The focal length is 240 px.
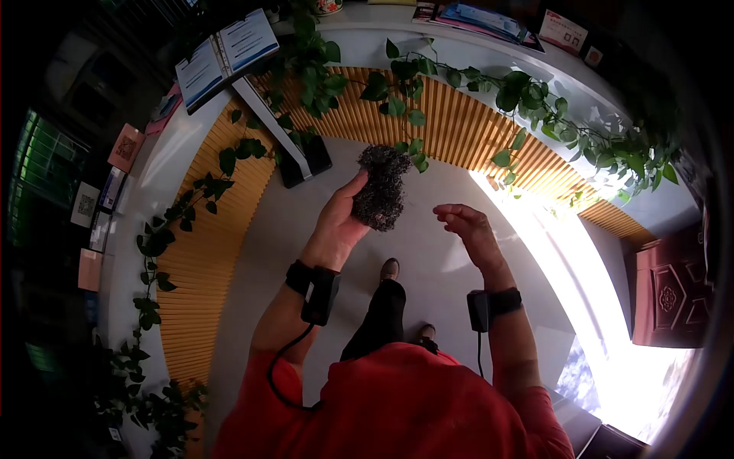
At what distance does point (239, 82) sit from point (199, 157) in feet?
1.446

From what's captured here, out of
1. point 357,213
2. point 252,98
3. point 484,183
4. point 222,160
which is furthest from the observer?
point 484,183

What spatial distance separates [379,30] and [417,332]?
1.333m

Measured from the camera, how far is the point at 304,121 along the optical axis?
1.456m

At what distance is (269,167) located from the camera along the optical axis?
59.42 inches

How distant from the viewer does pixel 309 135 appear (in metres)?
1.555

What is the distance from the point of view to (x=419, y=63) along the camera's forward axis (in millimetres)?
642

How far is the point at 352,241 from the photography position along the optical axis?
306mm

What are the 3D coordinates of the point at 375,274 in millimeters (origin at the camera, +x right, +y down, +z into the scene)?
(43, 240, 1195)

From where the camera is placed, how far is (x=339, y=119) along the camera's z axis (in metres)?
1.323

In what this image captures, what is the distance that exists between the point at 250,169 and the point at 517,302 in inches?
59.64

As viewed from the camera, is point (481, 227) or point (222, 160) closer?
point (481, 227)

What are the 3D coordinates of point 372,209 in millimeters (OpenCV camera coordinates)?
(8, -25, 315)

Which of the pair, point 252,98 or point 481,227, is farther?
point 252,98

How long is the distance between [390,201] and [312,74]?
0.848 metres

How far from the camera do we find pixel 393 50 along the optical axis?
678 millimetres

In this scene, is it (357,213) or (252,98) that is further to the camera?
(252,98)

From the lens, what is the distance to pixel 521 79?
0.554 metres

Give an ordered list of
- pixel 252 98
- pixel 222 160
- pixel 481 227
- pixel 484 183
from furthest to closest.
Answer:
pixel 484 183
pixel 222 160
pixel 252 98
pixel 481 227

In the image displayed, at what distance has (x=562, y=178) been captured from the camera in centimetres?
92.3

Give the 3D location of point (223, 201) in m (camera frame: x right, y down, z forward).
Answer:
(-0.918, -0.169, 1.306)

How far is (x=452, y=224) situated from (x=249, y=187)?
1424 millimetres

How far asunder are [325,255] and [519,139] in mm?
887
